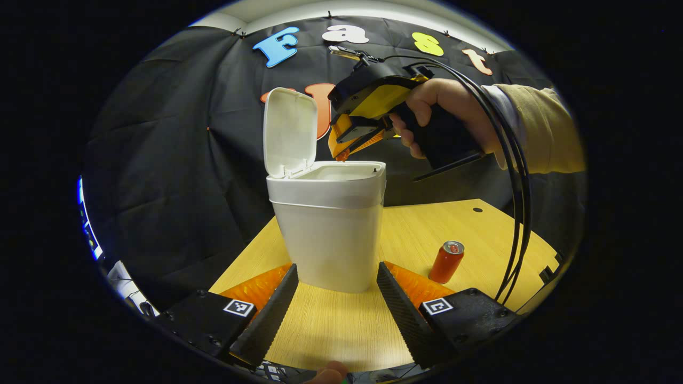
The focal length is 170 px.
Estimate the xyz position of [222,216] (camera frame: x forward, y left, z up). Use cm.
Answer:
(64.1, 53.8, -10.3)

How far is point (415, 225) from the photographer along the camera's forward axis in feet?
1.88

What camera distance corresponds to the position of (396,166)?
626 millimetres

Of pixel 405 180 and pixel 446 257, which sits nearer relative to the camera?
pixel 446 257

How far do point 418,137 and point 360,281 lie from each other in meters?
0.29

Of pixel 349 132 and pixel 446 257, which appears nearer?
pixel 349 132

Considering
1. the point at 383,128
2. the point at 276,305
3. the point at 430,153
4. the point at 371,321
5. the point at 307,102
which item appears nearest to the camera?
the point at 276,305

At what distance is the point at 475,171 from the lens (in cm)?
61.9

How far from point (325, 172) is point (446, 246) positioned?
339 mm

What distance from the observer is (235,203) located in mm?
677

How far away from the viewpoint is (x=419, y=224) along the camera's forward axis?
0.58m

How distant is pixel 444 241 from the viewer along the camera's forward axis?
459 mm

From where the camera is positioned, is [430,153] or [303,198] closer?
[430,153]

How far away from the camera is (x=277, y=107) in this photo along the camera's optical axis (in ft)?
0.77

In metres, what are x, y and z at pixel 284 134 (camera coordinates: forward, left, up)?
(0.278, 0.101, 0.128)

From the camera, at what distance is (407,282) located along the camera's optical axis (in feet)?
0.33

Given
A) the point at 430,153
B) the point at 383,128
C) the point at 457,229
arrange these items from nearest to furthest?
the point at 430,153
the point at 383,128
the point at 457,229

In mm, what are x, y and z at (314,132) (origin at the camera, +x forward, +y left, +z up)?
(386, 62, 180)

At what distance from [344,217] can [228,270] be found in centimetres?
37.6

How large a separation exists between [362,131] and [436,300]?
0.19 metres

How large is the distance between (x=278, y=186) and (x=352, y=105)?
17.2 cm

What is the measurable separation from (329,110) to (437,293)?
0.66 meters

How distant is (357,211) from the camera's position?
224 mm
